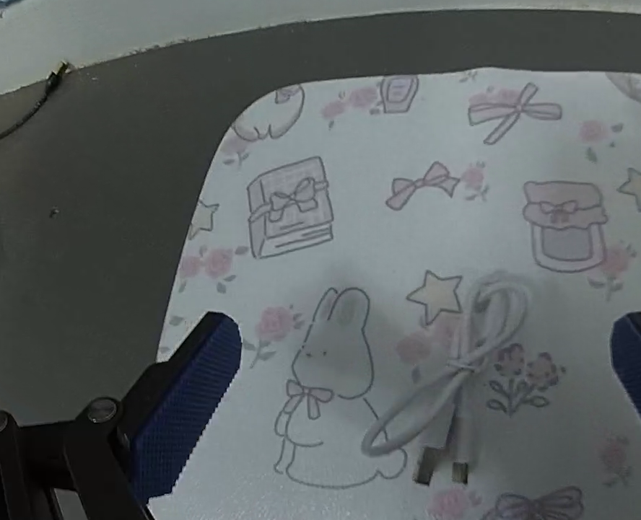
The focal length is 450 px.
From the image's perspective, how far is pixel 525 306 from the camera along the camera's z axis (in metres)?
0.133

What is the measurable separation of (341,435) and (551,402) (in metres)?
0.067

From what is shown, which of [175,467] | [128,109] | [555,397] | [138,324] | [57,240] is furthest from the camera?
[128,109]

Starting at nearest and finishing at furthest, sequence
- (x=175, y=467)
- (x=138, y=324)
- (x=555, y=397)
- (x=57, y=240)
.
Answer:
1. (x=175, y=467)
2. (x=555, y=397)
3. (x=138, y=324)
4. (x=57, y=240)

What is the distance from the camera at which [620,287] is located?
0.123m

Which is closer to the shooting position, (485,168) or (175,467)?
(175,467)

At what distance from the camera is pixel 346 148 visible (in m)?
0.182

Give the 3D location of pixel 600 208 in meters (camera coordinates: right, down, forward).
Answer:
(0.099, -0.016, 0.135)

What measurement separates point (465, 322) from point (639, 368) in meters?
0.063

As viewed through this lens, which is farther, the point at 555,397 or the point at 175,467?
the point at 555,397

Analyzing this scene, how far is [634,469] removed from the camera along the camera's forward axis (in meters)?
0.101

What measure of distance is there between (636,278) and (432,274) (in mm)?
72

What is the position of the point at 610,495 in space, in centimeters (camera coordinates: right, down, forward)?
(8.1, 7.8, 10.1)

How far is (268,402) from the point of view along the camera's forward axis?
152mm

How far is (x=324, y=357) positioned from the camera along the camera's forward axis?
15.2cm

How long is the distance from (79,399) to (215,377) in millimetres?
124

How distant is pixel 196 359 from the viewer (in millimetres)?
97

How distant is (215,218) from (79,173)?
124 mm

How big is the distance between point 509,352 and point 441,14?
17.2 centimetres

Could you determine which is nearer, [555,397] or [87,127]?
[555,397]

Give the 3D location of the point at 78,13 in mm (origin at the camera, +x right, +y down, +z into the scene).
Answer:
(-188, -161, 250)

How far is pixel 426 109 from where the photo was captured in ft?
0.581

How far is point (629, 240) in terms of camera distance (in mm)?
127
